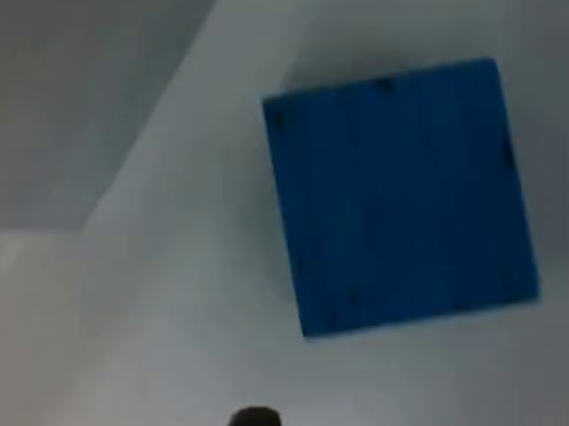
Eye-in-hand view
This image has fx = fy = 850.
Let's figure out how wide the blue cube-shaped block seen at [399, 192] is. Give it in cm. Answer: 4.9 cm.
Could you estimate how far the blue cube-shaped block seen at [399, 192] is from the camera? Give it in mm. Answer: 173 mm.
